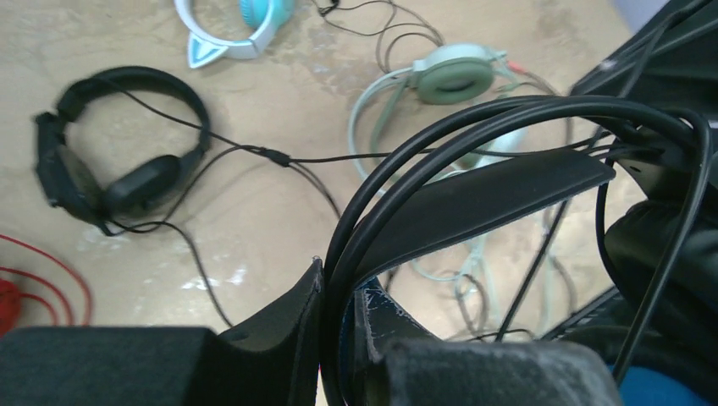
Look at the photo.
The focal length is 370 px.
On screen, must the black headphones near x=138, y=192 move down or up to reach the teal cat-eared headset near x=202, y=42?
Up.
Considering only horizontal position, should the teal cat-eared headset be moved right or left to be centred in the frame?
Right.
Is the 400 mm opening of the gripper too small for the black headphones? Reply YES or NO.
NO.
